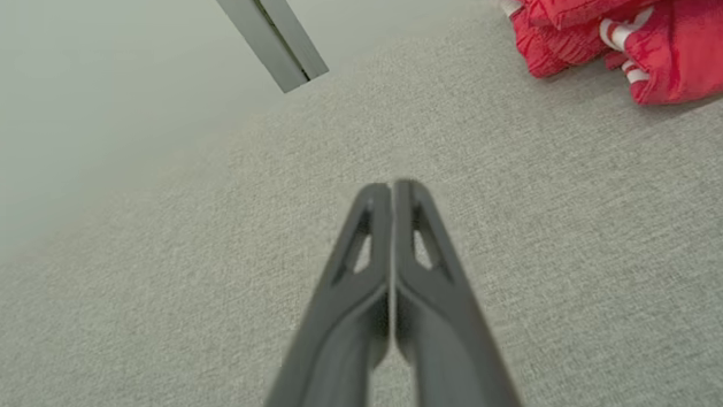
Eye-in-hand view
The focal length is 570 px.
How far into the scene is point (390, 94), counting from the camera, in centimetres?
roughly 37cm

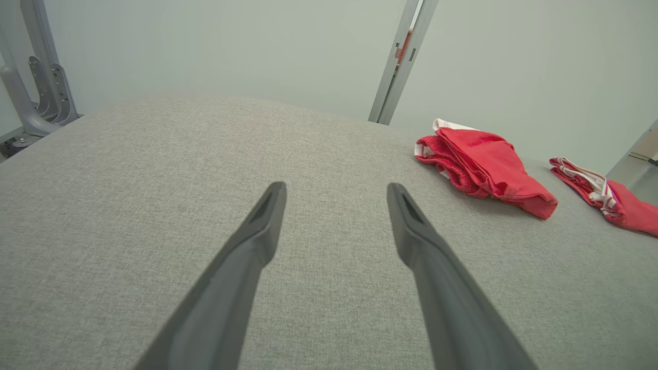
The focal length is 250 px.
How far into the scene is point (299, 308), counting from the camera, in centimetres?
roughly 19cm

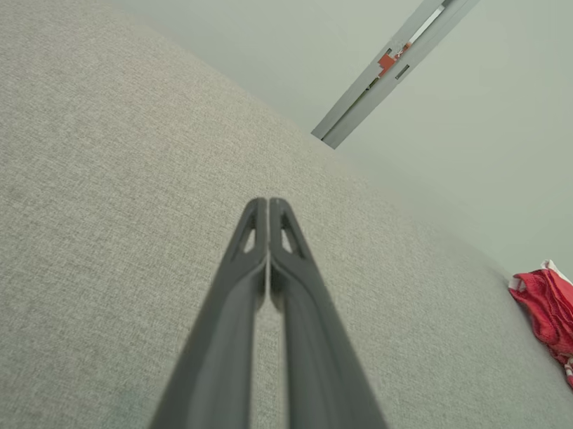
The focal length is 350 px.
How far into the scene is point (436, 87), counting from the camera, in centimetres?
roughly 74cm

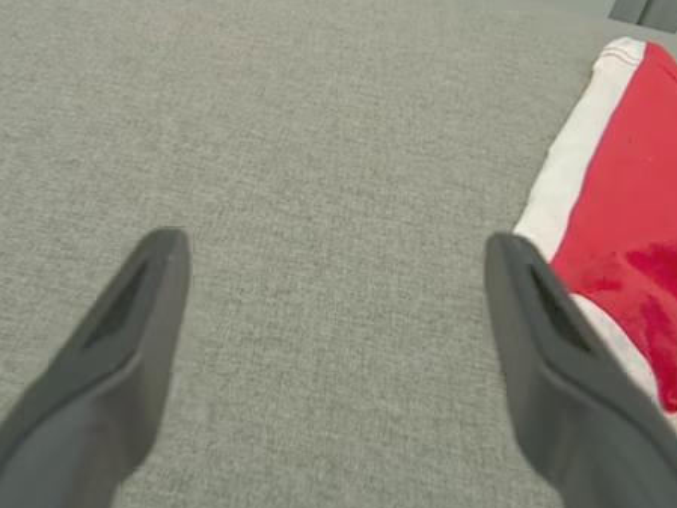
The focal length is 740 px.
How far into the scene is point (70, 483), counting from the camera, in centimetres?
roughly 7cm

